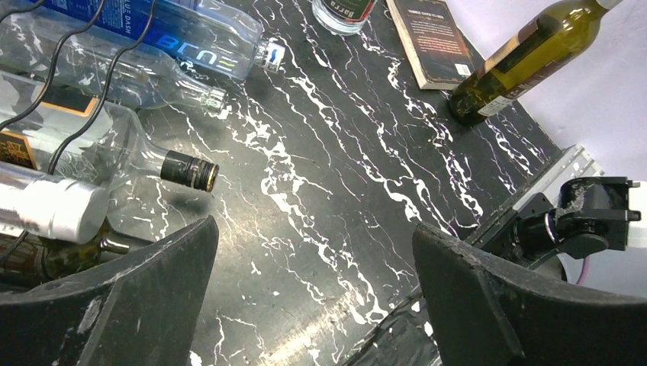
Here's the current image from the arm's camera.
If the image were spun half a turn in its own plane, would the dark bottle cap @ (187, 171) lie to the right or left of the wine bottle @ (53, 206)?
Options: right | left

left

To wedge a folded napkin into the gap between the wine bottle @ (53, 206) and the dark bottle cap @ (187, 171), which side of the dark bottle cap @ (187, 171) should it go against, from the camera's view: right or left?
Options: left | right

left

